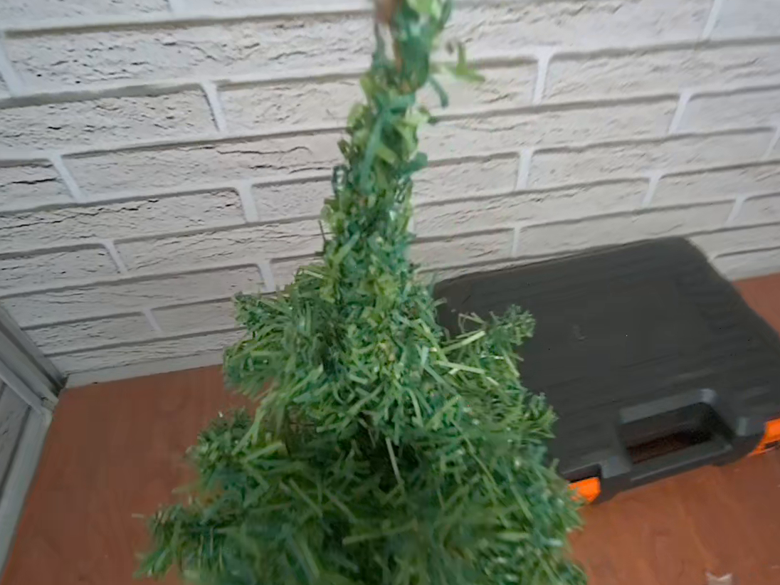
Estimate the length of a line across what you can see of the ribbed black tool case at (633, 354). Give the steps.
True size ≈ 27.1 cm
Opposite edges: (603, 250), (668, 474)
Apparent size = √((668 − 603)² + (474 − 250)²) = 233 px
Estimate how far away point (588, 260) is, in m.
0.603
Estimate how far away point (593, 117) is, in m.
0.509
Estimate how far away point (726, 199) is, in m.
0.619
